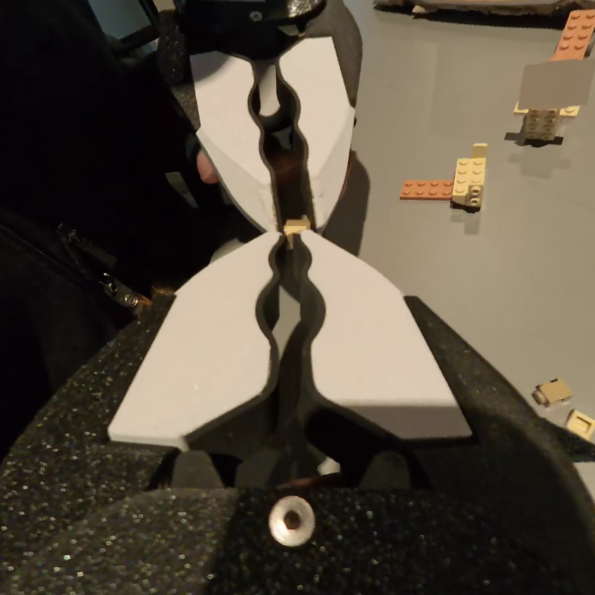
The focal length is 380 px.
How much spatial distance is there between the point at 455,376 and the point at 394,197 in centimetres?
19.1

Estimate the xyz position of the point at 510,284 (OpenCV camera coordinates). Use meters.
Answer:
(0.108, -0.008, 0.192)

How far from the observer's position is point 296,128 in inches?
5.78

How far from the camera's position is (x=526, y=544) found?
0.055m

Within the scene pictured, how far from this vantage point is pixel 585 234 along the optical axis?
7.66 inches

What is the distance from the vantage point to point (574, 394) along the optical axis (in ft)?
0.529

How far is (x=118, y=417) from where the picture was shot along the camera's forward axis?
0.068 metres

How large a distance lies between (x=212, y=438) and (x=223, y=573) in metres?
0.022

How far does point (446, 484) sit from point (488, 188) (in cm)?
21.4

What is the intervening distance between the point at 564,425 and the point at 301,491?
0.147 meters

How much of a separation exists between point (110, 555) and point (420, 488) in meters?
0.045

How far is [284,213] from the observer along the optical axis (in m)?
0.268

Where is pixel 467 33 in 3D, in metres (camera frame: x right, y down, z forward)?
(0.156, -0.243, 0.323)

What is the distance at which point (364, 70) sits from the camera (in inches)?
13.45

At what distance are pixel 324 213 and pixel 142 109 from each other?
0.220 metres

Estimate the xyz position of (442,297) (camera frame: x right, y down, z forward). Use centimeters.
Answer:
(7.6, -0.2, 20.0)

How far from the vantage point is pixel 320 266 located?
106mm

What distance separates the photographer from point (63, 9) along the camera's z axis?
220 millimetres
